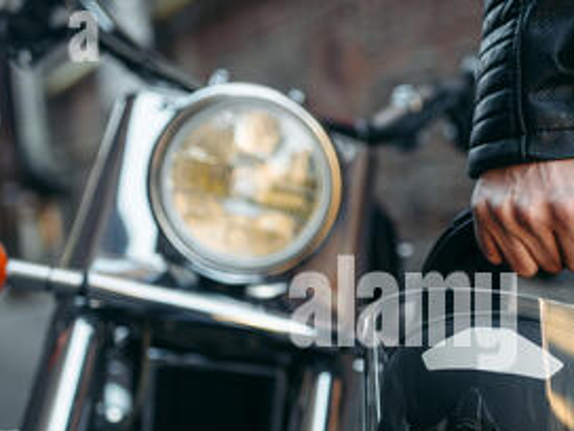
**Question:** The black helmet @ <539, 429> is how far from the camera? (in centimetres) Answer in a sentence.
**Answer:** The z-distance from the camera to the black helmet @ <539, 429> is 74.2 centimetres.

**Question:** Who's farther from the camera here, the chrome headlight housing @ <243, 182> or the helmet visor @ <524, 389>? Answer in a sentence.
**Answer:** Of the chrome headlight housing @ <243, 182> and the helmet visor @ <524, 389>, the one farther from the camera is the chrome headlight housing.

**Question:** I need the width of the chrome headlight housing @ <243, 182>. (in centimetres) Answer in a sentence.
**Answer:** Width-wise, the chrome headlight housing @ <243, 182> comes in at 18.3 centimetres.

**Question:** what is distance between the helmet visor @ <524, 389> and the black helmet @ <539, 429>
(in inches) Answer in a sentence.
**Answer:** The black helmet @ <539, 429> lies at a distance from the helmet visor @ <524, 389> of about 1.2 inches.

